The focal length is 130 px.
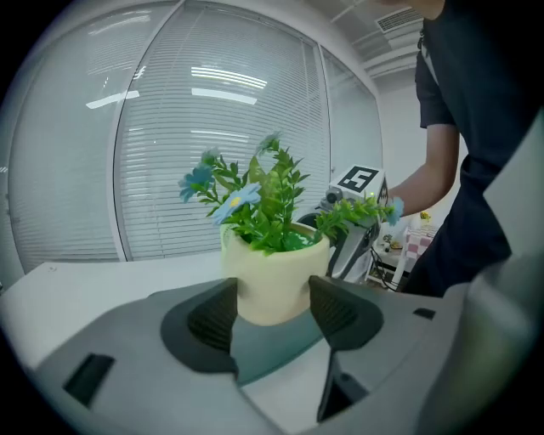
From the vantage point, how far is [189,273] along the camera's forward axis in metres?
0.339

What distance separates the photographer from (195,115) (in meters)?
0.341

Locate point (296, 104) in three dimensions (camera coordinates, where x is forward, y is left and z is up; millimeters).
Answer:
(475, -118, 538)

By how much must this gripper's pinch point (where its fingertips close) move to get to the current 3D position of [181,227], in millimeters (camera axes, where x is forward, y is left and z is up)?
(296, 331, 21)

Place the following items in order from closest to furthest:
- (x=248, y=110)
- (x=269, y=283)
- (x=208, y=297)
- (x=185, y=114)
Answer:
(x=208, y=297), (x=269, y=283), (x=185, y=114), (x=248, y=110)

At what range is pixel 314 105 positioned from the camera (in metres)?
0.513

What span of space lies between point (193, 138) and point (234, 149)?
150 millimetres

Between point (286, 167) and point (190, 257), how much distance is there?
0.480 meters

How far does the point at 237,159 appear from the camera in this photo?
43.4 cm

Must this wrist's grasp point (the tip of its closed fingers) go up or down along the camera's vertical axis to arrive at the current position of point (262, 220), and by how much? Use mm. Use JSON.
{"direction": "up", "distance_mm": 52}

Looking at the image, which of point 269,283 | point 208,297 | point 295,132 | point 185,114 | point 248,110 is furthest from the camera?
point 295,132

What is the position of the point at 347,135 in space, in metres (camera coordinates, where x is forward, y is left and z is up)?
(0.639, -0.471, 0.513)

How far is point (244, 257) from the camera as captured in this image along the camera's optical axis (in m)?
0.091

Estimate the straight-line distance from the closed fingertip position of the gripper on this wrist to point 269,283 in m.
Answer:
0.026

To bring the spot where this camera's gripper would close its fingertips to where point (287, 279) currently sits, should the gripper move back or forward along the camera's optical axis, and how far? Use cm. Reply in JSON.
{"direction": "back", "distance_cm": 2.3}

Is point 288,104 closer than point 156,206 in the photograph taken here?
No

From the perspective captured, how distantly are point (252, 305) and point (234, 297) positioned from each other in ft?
0.070

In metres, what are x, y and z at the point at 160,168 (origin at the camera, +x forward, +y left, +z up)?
(0.338, 0.377, 0.169)

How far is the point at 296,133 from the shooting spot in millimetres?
506

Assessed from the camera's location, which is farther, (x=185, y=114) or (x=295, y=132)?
(x=295, y=132)

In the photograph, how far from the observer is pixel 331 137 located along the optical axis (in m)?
0.582

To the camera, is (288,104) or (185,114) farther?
(288,104)

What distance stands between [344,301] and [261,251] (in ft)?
0.198

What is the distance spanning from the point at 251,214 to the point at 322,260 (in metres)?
0.069

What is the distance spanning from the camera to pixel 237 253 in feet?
0.311

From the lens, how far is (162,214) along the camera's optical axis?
1.220 feet

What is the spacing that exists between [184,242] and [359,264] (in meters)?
1.286
